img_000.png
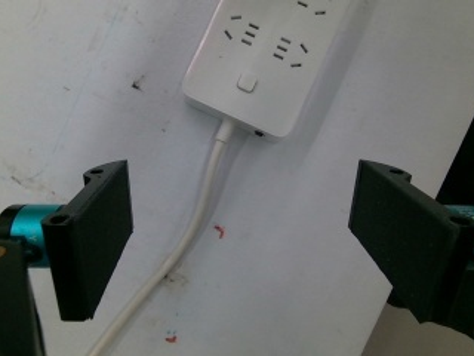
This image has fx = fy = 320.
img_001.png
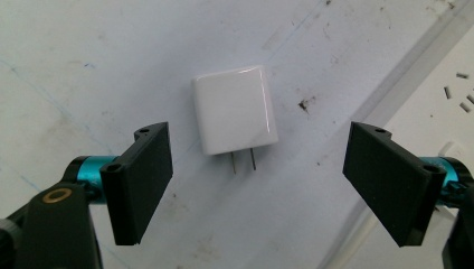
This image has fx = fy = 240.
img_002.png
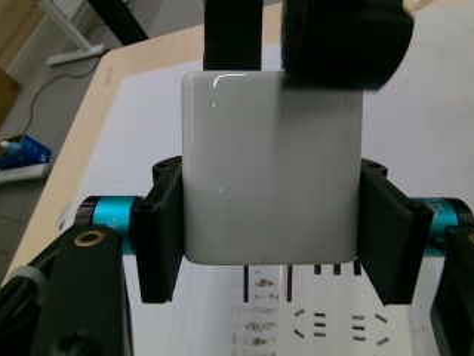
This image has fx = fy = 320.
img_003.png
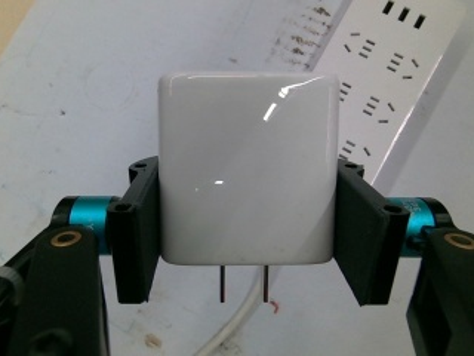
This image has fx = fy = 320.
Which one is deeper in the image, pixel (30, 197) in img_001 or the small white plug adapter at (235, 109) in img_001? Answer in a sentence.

Of the two, the small white plug adapter at (235, 109) in img_001 and pixel (30, 197) in img_001, the farther is pixel (30, 197) in img_001.

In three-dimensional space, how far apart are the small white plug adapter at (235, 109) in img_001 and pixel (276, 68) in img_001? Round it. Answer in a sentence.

The direct distance between the small white plug adapter at (235, 109) in img_001 and pixel (276, 68) in img_001 works out to 5cm.

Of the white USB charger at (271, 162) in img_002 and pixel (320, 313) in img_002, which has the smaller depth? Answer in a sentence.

The nearer to the camera, of the white USB charger at (271, 162) in img_002 and pixel (320, 313) in img_002, is the white USB charger at (271, 162) in img_002.

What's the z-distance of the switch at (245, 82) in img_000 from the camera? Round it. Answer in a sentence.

The range from the camera to the switch at (245, 82) in img_000 is 23cm.

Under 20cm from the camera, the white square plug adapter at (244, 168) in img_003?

Yes

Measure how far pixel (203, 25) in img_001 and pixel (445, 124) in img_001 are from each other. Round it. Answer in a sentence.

The vector from pixel (203, 25) in img_001 to pixel (445, 124) in img_001 has a length of 17cm.

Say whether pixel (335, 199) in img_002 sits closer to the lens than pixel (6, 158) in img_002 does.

Yes

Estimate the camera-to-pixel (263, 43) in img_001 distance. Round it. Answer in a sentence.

Pixel (263, 43) in img_001 has a depth from the camera of 17cm.

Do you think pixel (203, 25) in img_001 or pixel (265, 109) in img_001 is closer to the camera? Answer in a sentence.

Looking at pixel (203, 25) in img_001 and pixel (265, 109) in img_001, the camera sits closer to pixel (265, 109) in img_001.

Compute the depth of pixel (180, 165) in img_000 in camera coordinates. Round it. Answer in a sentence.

The camera sees pixel (180, 165) in img_000 at a depth of 26cm.

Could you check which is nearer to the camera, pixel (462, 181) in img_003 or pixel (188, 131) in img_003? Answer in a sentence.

Checking pixel (462, 181) in img_003 against pixel (188, 131) in img_003, the one with less depth is pixel (188, 131) in img_003.

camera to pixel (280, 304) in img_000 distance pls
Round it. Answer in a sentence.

Looking through the camera, pixel (280, 304) in img_000 is about 26cm away.

